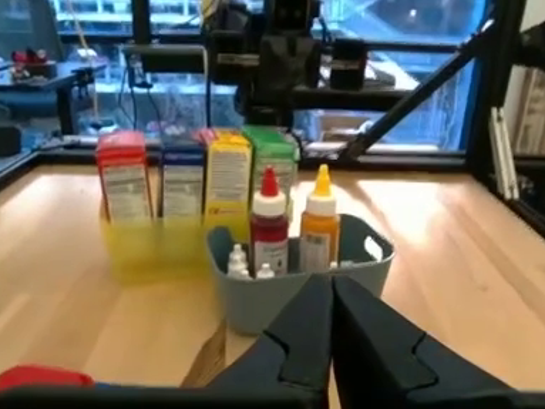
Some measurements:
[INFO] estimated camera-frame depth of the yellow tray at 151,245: 436 millimetres
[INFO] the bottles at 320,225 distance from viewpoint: 393 millimetres
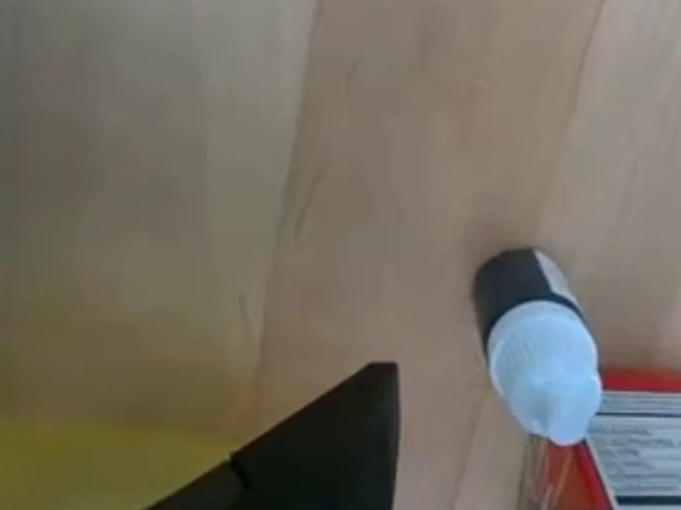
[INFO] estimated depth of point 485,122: 138 millimetres
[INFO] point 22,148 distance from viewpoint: 146 millimetres
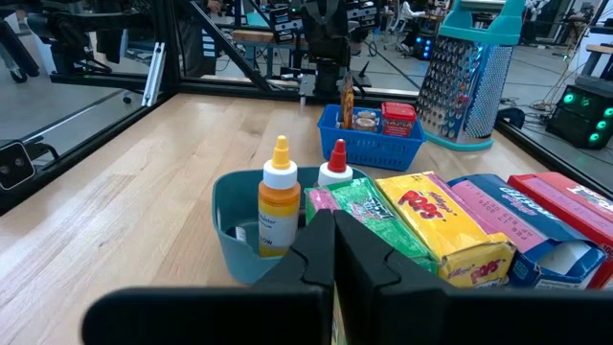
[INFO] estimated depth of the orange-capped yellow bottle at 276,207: 255 millimetres
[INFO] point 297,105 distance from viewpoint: 704 millimetres
